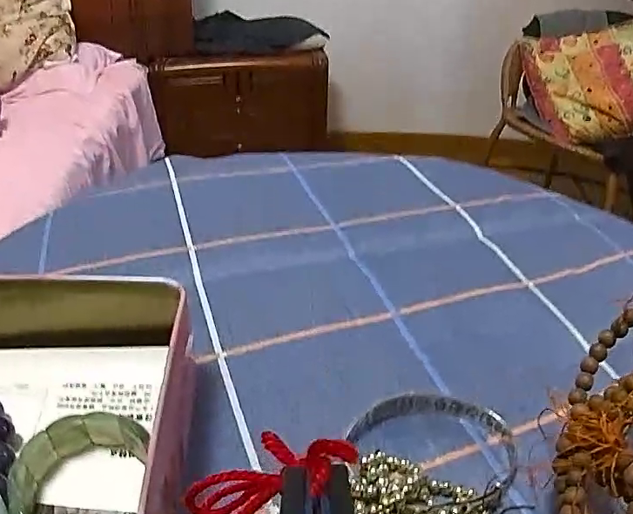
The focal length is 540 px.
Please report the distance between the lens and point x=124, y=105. approx. 1.267 m
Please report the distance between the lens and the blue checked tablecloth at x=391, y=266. approx. 0.314 m
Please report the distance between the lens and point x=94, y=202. approx. 0.360 m
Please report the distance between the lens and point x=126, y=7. approx. 1.507 m
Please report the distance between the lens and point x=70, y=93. approx. 1.283 m
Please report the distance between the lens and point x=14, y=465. approx. 0.162 m
